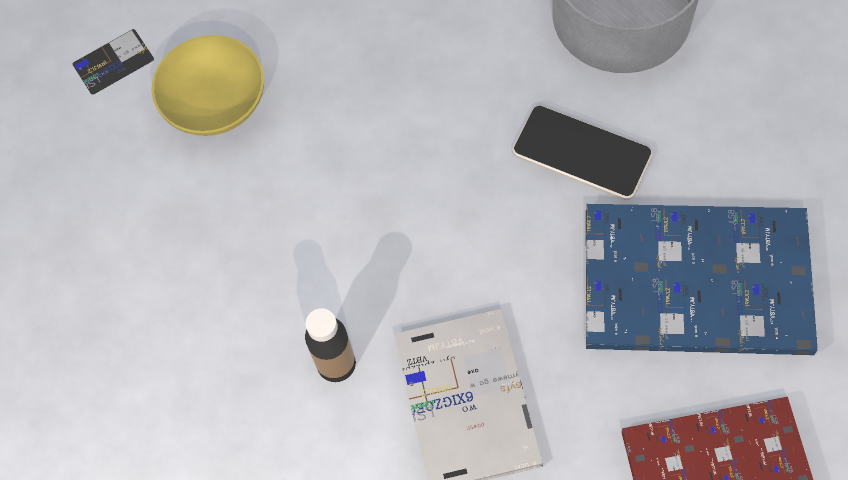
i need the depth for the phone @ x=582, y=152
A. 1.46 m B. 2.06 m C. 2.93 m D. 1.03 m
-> A
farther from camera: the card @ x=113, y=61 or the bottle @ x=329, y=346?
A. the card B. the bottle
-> A
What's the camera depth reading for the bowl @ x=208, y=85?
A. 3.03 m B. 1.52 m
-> B
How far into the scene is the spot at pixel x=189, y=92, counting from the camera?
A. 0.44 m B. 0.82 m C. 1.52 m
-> C
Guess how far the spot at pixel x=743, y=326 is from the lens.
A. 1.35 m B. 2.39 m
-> A
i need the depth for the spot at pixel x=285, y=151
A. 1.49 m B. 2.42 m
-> A
